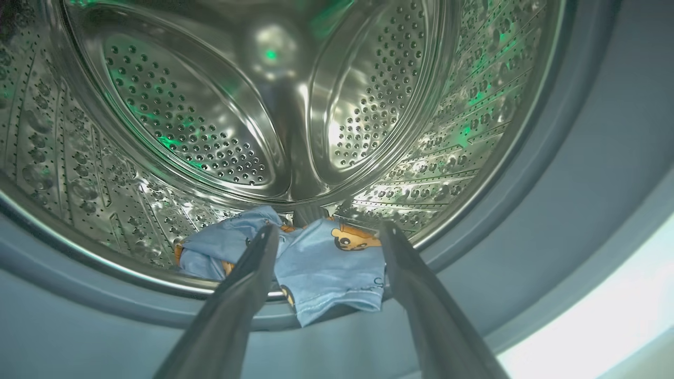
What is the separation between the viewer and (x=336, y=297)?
192mm

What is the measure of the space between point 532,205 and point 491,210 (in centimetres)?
2.6

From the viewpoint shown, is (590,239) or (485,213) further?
(485,213)

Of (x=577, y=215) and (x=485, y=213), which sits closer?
(x=577, y=215)

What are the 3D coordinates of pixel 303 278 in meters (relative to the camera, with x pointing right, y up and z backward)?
(-0.025, -0.074, -0.198)

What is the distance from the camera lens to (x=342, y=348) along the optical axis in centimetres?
16.7

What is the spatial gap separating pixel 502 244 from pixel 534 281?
27 millimetres

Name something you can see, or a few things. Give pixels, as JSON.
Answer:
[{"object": "drum", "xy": [210, 132]}, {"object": "blue garment", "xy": [326, 268]}]

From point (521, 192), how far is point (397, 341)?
4.64 inches

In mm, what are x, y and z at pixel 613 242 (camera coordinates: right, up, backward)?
(120, -26, -105)

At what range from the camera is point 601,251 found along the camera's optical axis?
0.11 metres

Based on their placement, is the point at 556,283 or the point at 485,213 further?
the point at 485,213

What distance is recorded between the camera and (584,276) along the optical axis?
0.12 metres

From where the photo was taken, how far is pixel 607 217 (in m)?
0.11

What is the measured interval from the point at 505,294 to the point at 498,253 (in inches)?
0.94

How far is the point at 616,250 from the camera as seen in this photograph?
0.11m

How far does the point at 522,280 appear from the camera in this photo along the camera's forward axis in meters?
0.14

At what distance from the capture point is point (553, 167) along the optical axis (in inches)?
5.16
